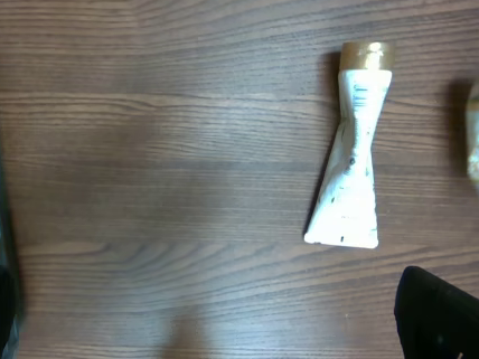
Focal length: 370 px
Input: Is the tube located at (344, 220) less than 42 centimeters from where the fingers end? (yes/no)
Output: yes
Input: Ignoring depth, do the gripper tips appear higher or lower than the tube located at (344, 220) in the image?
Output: lower
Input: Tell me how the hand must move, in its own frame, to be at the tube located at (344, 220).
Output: right: 14.9 centimeters / down: 15.0 centimeters / forward: 23.7 centimeters
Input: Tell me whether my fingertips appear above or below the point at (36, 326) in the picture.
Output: above
